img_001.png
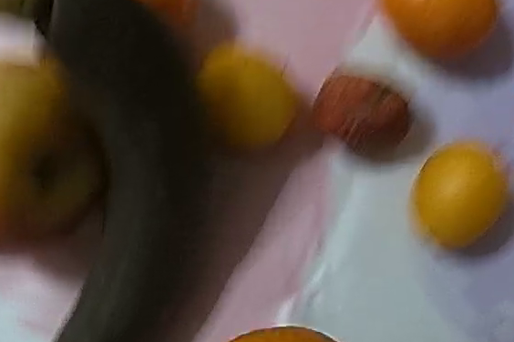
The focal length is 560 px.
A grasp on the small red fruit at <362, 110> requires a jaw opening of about 30 millimetres.
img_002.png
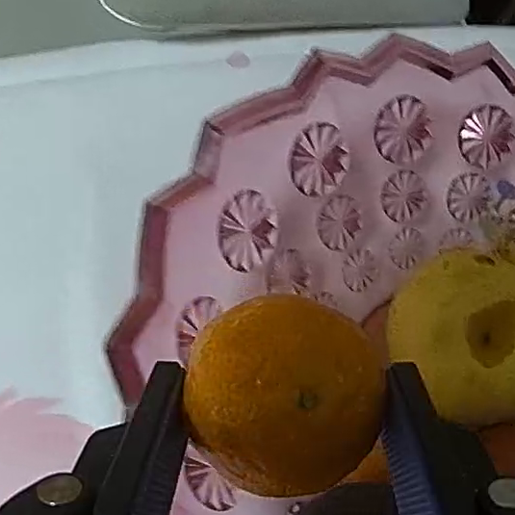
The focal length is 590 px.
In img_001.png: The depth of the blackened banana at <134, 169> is 140 millimetres.
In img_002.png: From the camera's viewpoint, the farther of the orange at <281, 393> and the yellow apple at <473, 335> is the yellow apple.
